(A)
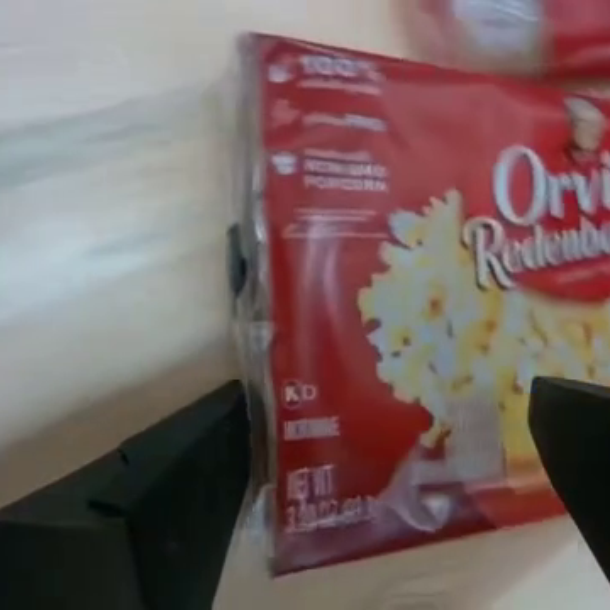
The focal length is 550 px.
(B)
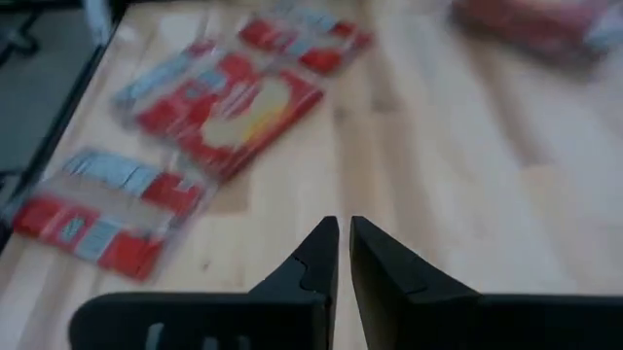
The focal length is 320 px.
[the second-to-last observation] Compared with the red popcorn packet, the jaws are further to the left in the image.
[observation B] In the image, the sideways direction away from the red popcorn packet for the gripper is right.
